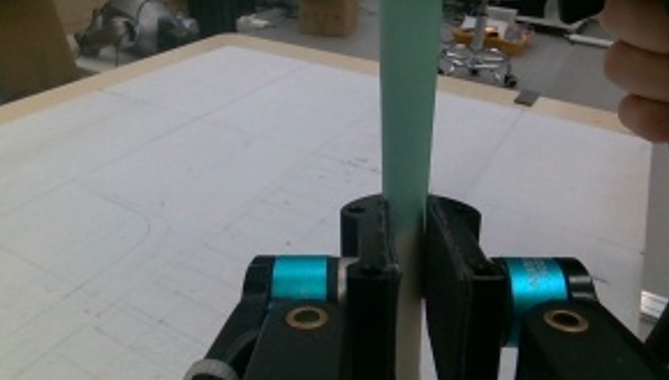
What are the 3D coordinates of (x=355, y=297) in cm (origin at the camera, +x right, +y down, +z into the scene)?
(0.3, 1.7, 7.7)

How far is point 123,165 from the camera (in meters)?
0.392

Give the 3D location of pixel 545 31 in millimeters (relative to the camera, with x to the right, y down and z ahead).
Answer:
(1372, -1029, 3252)

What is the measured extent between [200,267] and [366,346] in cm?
23.2

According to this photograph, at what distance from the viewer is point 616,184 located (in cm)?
38.3

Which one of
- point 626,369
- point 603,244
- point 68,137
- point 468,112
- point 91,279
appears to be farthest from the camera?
point 468,112

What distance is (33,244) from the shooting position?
309 millimetres

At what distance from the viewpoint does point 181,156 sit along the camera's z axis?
1.330ft

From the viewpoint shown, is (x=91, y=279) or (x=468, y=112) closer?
(x=91, y=279)

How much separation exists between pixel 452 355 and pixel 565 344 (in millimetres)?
21

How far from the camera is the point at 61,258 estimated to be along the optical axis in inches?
11.72

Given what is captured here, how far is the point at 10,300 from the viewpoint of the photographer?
268mm

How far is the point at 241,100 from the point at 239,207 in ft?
0.627

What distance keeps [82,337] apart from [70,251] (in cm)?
7.4

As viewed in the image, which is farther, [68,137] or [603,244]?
[68,137]

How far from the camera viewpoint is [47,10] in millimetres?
2028

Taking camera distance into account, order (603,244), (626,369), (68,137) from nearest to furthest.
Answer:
1. (626,369)
2. (603,244)
3. (68,137)

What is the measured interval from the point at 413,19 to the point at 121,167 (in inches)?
13.80

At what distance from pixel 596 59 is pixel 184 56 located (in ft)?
9.305

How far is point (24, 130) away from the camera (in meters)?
0.439

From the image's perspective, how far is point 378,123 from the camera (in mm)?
465

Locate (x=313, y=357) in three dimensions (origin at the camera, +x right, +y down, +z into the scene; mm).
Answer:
(-3, 21, 62)

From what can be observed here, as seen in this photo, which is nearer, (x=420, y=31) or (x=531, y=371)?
(x=531, y=371)
